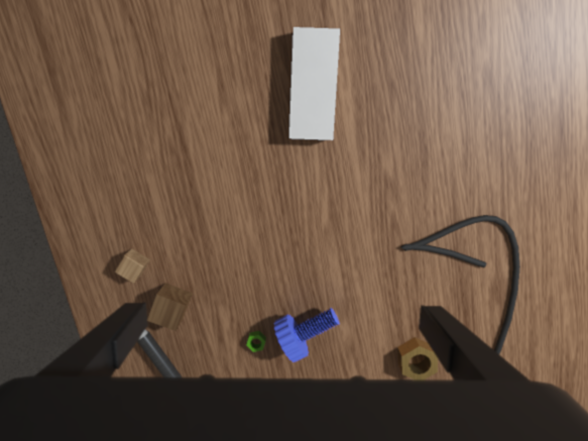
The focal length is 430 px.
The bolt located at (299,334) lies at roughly 17.9 inches from the camera.
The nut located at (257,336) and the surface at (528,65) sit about 15.3 inches from each other.
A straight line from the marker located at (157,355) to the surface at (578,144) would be 19.4 inches long.
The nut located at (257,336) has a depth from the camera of 18.8 inches.
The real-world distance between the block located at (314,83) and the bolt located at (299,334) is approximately 10.0 inches.
